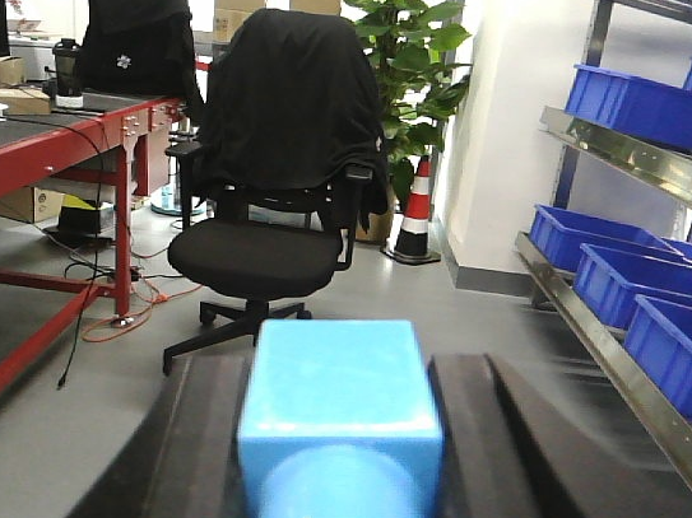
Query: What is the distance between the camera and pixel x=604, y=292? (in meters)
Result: About 2.051 m.
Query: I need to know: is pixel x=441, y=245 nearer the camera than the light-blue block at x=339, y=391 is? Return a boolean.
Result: False
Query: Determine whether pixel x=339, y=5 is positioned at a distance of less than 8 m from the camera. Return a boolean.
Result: True
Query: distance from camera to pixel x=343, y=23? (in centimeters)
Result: About 222.9 cm.
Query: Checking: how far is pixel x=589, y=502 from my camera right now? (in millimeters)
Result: About 71 mm.
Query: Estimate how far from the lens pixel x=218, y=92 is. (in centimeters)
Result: About 224.4 cm.
